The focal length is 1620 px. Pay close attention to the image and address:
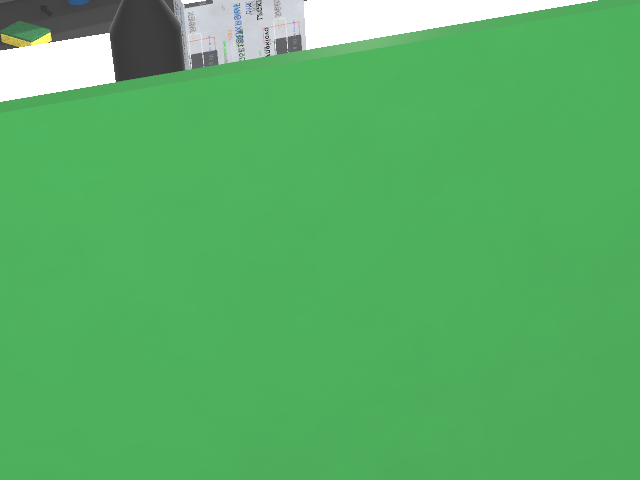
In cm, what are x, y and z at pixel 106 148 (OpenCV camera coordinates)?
(-18.2, -7.8, 138.0)

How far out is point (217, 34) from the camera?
84.40 inches

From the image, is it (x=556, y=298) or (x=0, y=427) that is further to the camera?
(x=556, y=298)

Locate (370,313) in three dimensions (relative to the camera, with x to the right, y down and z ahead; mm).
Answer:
(48, 70, 1551)

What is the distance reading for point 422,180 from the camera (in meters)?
1.49

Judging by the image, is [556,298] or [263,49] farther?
[263,49]

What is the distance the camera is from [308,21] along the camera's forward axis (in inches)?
99.23

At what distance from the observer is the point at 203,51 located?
215.0 centimetres

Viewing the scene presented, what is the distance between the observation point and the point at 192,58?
215.0 centimetres

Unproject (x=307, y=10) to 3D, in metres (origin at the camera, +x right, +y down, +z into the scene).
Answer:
(-0.020, -0.362, 2.554)

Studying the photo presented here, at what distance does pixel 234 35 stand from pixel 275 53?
6.6 centimetres

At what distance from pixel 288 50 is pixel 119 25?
0.30 m

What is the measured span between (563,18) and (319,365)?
405 millimetres

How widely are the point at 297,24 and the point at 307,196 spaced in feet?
2.47

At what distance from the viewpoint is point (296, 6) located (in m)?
2.16

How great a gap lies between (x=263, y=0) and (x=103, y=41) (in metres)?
0.44

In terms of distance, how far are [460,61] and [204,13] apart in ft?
2.48

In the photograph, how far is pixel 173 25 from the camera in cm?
196.9

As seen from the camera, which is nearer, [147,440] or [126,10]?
[147,440]

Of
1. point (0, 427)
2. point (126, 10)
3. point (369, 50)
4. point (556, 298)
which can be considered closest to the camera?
point (369, 50)

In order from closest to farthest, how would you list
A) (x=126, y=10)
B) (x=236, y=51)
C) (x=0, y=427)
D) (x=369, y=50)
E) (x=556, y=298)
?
1. (x=369, y=50)
2. (x=0, y=427)
3. (x=556, y=298)
4. (x=126, y=10)
5. (x=236, y=51)

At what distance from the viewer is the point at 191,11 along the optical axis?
2.12m

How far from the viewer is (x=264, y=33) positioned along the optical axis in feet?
7.10
